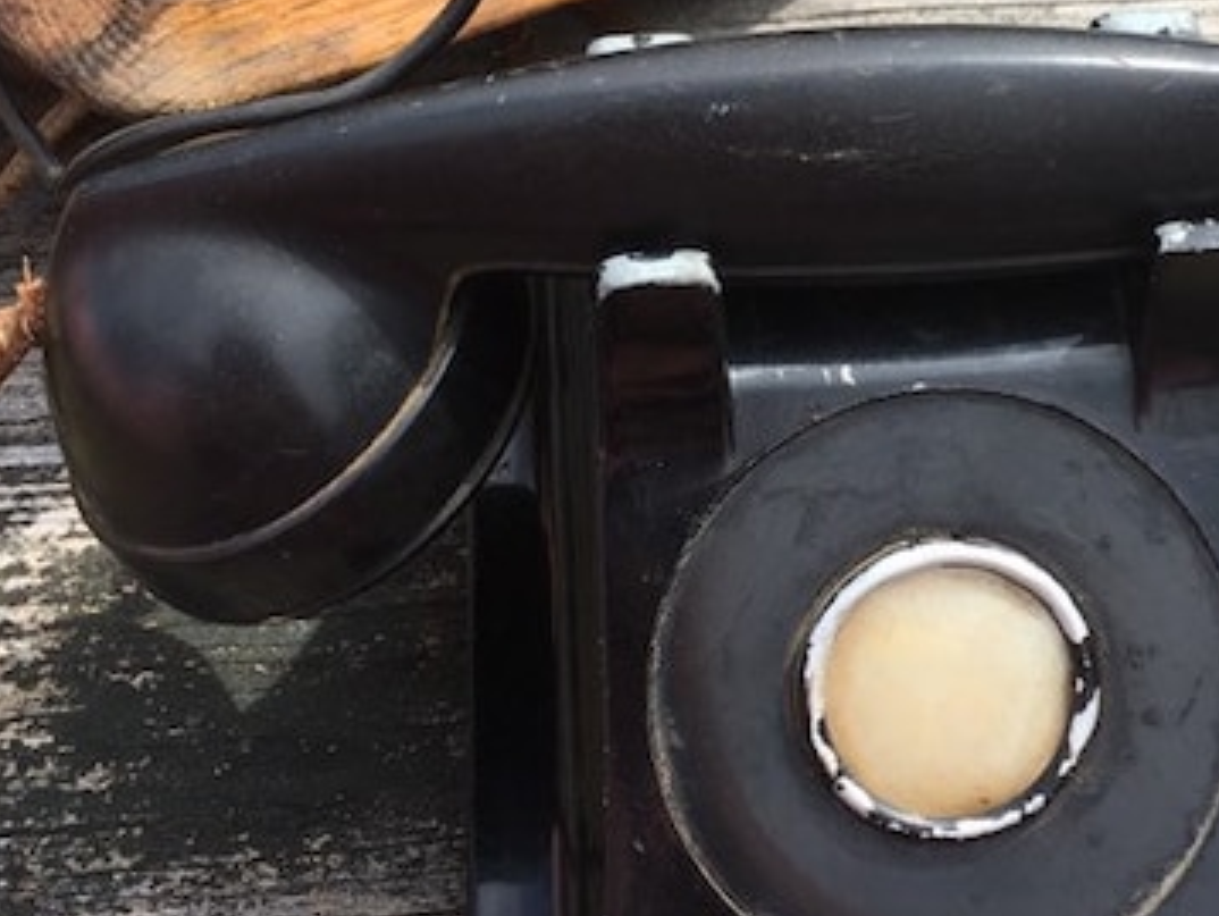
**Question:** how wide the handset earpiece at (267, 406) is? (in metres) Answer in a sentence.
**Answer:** It's about 0.064 m across.

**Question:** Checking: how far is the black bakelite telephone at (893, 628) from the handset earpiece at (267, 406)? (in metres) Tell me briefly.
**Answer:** About 0.092 m.

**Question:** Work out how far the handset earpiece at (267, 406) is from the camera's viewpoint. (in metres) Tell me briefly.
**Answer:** 0.515 m or so.

